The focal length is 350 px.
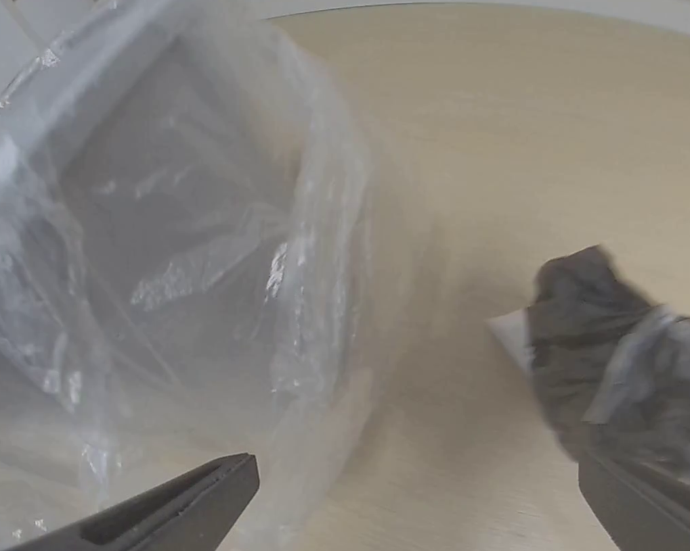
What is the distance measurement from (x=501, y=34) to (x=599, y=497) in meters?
0.553

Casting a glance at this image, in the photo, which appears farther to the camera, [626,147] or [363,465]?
[626,147]

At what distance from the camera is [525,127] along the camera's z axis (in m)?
0.318

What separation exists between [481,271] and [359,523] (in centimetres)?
21.2

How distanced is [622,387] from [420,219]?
24.9 cm

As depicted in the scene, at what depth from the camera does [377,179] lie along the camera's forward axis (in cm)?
35.0

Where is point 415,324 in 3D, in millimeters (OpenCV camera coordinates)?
(54, 38, 266)

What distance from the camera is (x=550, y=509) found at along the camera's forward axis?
0.174m

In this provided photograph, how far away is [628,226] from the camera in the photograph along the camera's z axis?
0.769 ft

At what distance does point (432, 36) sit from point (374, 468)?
553mm

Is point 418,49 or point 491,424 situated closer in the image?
point 491,424

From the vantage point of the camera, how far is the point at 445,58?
41.6 centimetres

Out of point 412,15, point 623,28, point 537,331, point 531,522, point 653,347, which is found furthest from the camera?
point 412,15

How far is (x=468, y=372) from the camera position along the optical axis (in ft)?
0.771

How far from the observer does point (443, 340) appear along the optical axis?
25.2 centimetres

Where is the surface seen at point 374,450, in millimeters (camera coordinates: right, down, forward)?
(18, 125, 234)

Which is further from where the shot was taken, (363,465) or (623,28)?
(623,28)

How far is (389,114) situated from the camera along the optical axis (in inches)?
15.42

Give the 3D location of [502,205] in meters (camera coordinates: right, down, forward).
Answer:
(0.138, -0.063, 0.286)

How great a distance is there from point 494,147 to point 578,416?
11.76 inches

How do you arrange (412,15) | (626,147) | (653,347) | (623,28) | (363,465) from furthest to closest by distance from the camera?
(412,15), (623,28), (626,147), (363,465), (653,347)

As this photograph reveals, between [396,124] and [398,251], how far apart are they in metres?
0.170

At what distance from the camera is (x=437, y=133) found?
352 mm
